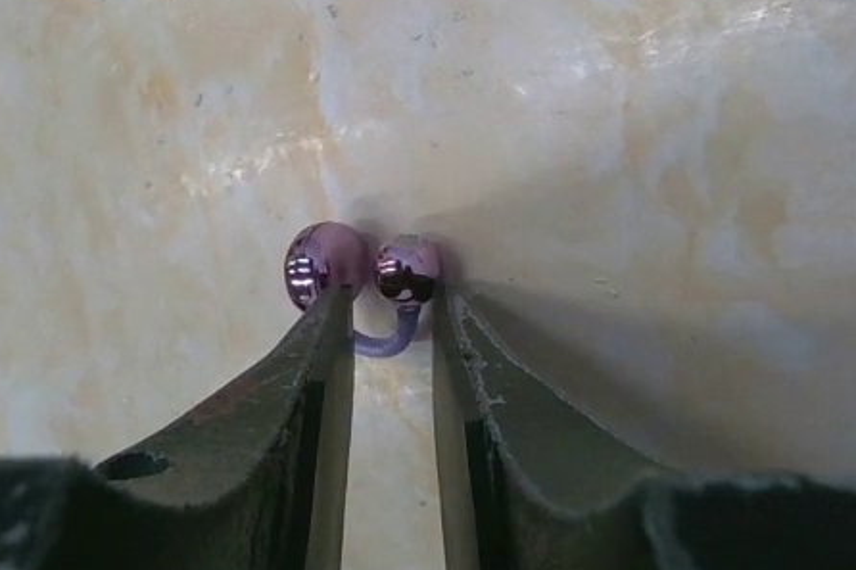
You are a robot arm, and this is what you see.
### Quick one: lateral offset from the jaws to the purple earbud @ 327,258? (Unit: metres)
left by 0.012

